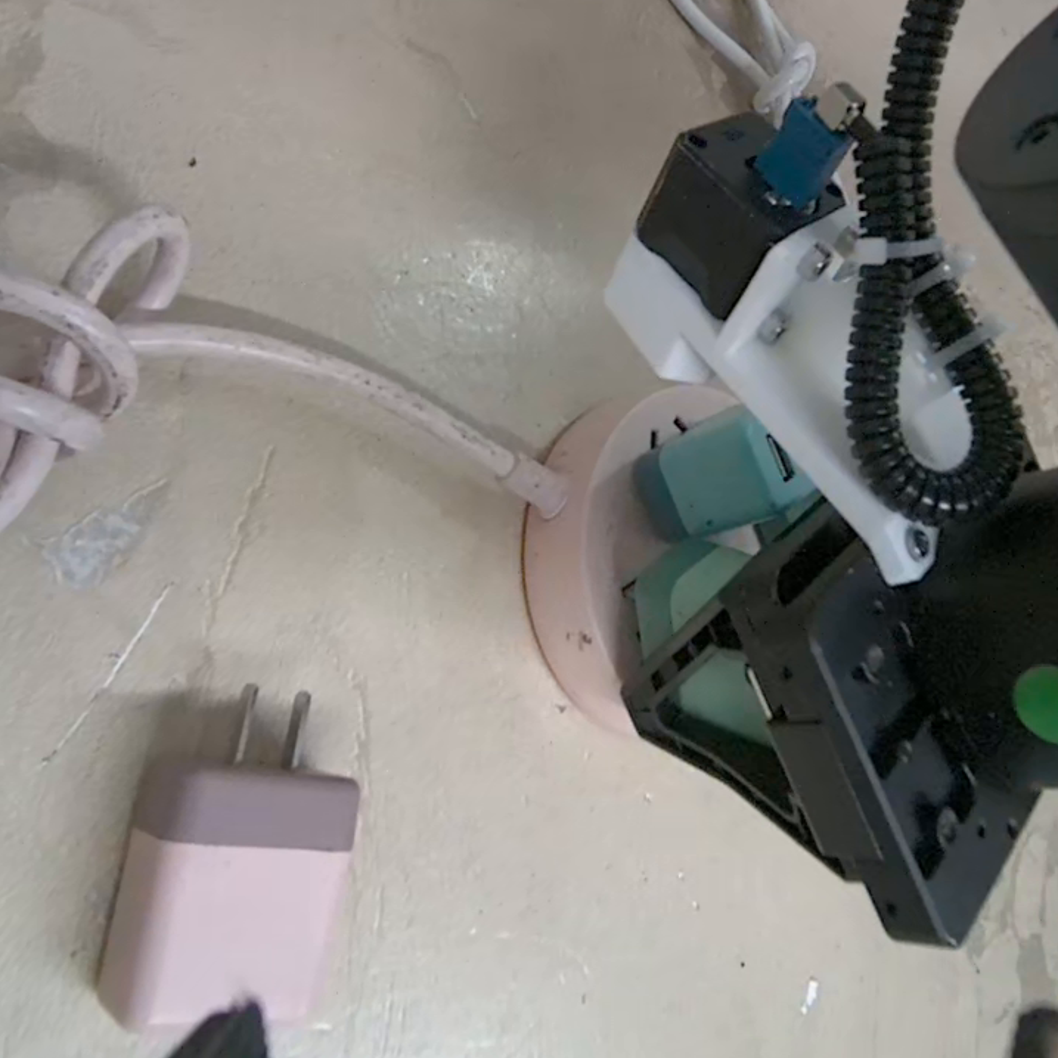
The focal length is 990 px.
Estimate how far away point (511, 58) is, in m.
0.33
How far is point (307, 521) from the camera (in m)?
0.25
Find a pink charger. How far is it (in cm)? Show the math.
Location: (239, 844)
Endpoints: (129, 840), (345, 890)
Apparent size = √((345 - 129)² + (890 - 840)²) = 222 px
Real size ≈ 4.4 cm
Distance = focal length · real size / apparent size = 990 · 4.4 / 222 = 19.6 cm
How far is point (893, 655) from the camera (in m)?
0.19
